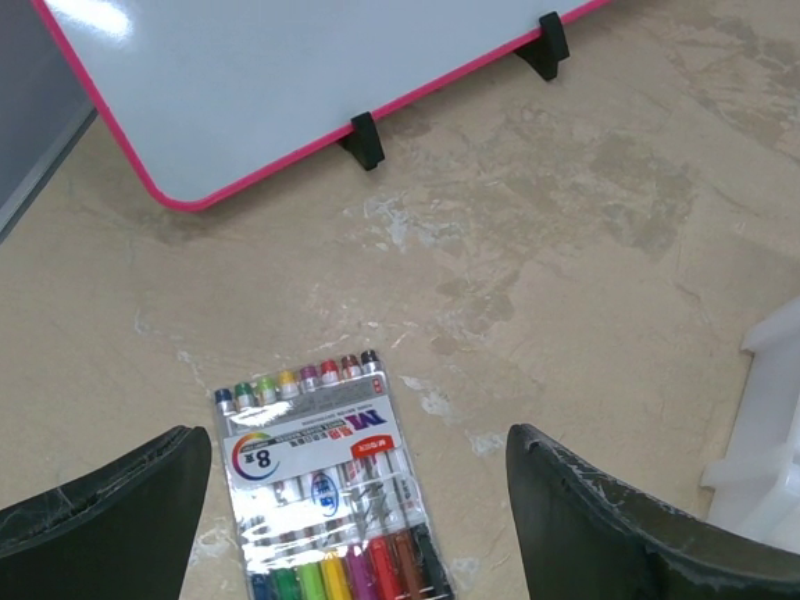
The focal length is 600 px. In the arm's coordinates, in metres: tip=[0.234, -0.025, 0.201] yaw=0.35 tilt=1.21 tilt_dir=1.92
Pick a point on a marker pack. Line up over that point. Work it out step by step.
Marker pack: at (331, 507)
Going straight down, the gripper lands at: (360, 512)
Gap right in the image ≈ -0.015 m
Gap up in the image ≈ 0.002 m
Image right, in the arm's axes = (cos(yaw), sin(yaw)) = (cos(0.35), sin(0.35)) = (0.939, 0.343)
Image up, in the arm's axes = (-sin(yaw), cos(yaw)) = (-0.343, 0.939)
Move = gap right × image right + gap up × image up = -0.015 × (0.939, 0.343) + 0.002 × (-0.343, 0.939) = (-0.015, -0.003) m
New position = tip + move = (0.234, -0.025) + (-0.015, -0.003) = (0.219, -0.028) m
Distance to move = √((-0.015)² + (-0.003)²) = 0.015 m
Lined up before moving (within 0.02 m)? 0.015 < 0.02, so yes
